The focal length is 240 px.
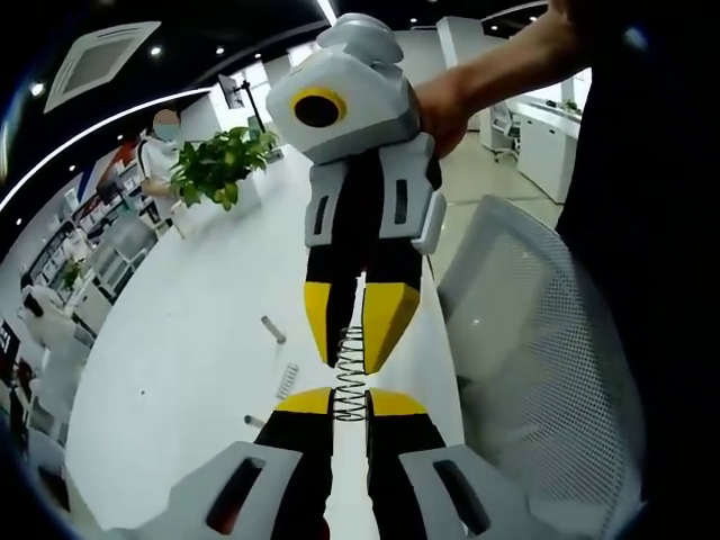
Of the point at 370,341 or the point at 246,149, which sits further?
the point at 246,149

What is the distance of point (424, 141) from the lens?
0.364 ft

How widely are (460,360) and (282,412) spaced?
30.0 cm

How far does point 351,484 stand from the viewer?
190mm

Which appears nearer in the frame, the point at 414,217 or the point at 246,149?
the point at 414,217

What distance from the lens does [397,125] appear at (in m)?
0.104

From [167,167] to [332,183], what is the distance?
155.1 cm

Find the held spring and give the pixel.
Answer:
(350, 368)

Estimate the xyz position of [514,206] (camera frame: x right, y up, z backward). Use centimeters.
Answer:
(17.6, 8.1, -20.8)

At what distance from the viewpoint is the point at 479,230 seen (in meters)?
0.267

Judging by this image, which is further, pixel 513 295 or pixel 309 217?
pixel 513 295

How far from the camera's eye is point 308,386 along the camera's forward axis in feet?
0.949

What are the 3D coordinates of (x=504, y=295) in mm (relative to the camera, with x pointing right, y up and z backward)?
(187, -18, -253)

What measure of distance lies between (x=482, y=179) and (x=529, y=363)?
2547 mm

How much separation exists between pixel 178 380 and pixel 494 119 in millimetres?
3553

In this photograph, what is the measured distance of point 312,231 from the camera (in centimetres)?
14.4

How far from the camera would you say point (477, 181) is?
2.116 meters

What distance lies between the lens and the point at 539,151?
1.499 metres
